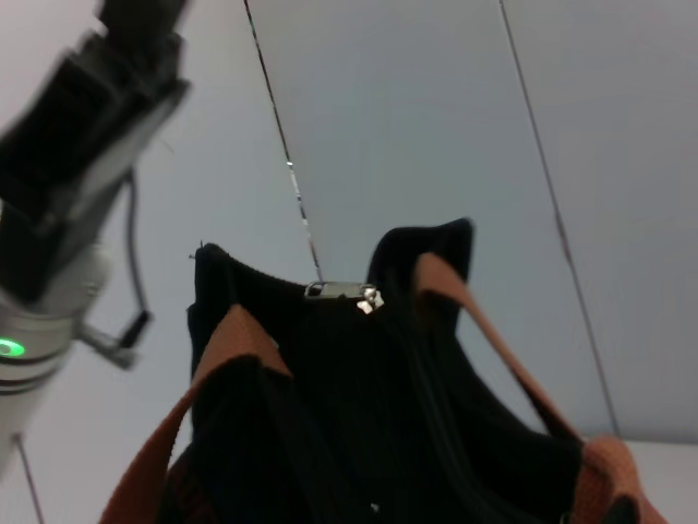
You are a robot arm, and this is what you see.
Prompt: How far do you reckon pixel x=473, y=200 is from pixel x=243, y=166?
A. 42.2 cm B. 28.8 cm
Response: B

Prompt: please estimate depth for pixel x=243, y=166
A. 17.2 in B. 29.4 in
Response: B

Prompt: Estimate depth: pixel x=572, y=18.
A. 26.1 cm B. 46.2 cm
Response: B

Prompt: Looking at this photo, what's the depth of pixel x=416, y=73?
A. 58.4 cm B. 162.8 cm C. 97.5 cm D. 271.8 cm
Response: A

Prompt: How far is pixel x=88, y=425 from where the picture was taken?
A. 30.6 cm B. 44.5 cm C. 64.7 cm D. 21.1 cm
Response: C

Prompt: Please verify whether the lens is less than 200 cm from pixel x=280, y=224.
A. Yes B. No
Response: A

